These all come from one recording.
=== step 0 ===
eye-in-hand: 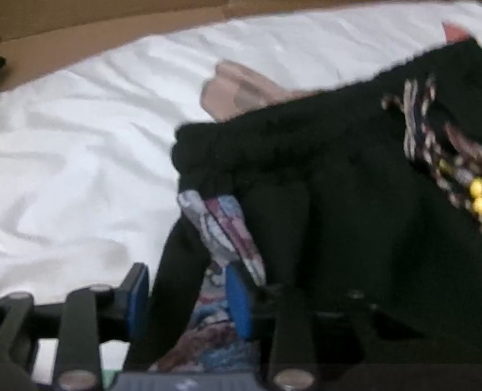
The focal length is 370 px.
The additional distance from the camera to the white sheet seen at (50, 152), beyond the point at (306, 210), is 4.2 centimetres.
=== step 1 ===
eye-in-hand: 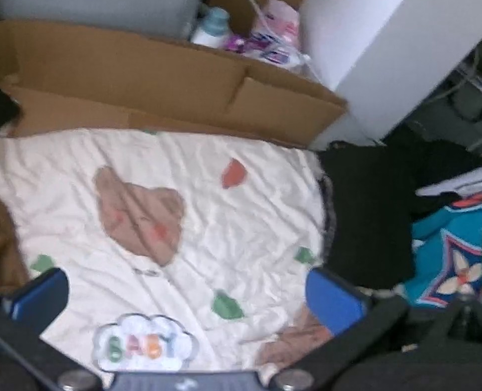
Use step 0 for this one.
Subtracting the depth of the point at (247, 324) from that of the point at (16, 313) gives -2.1 centimetres.
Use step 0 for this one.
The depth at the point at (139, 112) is 25.5 centimetres.
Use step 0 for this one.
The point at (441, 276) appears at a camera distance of 16.6 centimetres.
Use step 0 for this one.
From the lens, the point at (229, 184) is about 18.9 centimetres away.
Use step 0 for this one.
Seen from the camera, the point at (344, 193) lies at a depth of 19.4 centimetres.
